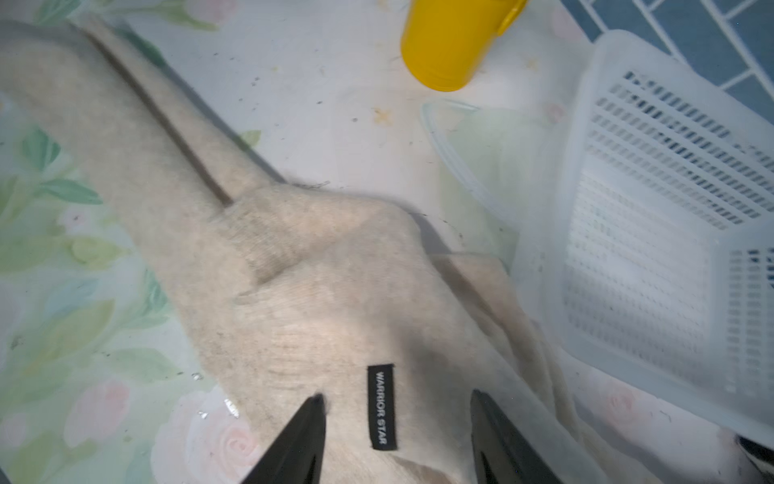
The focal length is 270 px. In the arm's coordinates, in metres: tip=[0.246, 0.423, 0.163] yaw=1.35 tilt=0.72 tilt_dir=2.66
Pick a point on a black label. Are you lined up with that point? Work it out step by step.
Black label: pixel (381, 405)
Where the gripper would land if lowered straight down: (365, 369)
Gap right in the image ≈ 0.009 m
Gap up in the image ≈ -0.017 m
Image right, in the arm's axes = (cos(yaw), sin(yaw)) = (cos(1.35), sin(1.35)) = (0.219, 0.976)
Image up, in the arm's axes = (-sin(yaw), cos(yaw)) = (-0.976, 0.219)
Move = gap right × image right + gap up × image up = 0.009 × (0.219, 0.976) + (-0.017) × (-0.976, 0.219) = (0.019, 0.005) m
Goal = tip + move = (0.246, 0.423) + (0.019, 0.005) = (0.265, 0.428) m
Distance to move = √(0.019² + 0.005²) = 0.01965 m
Lined up (within 0.02 m)? 0.01965 < 0.02, so yes
